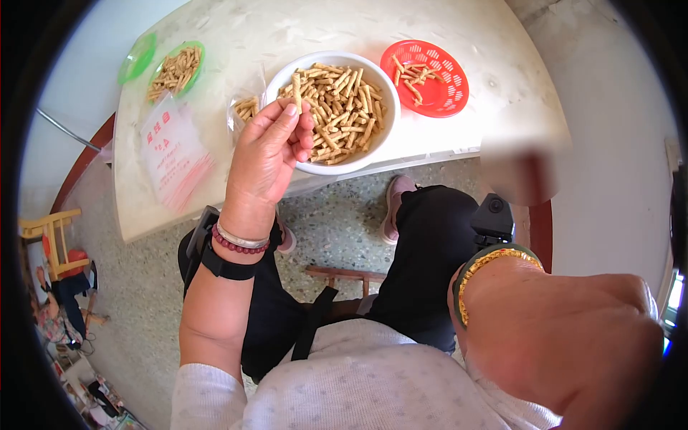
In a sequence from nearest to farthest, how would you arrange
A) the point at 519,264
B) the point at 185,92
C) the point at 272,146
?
the point at 519,264 → the point at 272,146 → the point at 185,92

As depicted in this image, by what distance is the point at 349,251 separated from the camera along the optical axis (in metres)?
0.808

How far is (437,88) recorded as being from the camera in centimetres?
35.0

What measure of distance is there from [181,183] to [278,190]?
0.257m

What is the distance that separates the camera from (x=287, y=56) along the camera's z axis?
312 millimetres

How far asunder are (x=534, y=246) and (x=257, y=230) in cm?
130.6

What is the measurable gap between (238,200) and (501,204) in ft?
0.727

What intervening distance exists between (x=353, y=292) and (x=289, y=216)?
37.8cm

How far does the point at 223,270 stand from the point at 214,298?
42 millimetres

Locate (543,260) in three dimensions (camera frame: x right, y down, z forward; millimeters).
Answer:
(1000, 207, 814)

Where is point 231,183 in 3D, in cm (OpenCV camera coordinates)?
(-11.5, -3.6, 18.6)

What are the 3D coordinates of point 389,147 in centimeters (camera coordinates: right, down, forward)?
(6.2, -12.4, 35.5)

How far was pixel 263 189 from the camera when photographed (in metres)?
0.199

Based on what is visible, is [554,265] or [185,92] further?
[554,265]

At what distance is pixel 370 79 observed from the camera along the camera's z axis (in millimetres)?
296

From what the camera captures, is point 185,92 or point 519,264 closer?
point 519,264

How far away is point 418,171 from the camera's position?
2.670ft

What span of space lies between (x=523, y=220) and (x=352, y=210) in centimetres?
90.8

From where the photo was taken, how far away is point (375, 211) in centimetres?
80.6

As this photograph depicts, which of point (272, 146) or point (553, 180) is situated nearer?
point (272, 146)

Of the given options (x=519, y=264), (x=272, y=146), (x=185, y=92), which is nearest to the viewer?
(x=519, y=264)

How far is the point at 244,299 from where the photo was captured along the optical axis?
0.819 feet

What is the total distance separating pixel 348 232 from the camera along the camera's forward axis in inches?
31.69
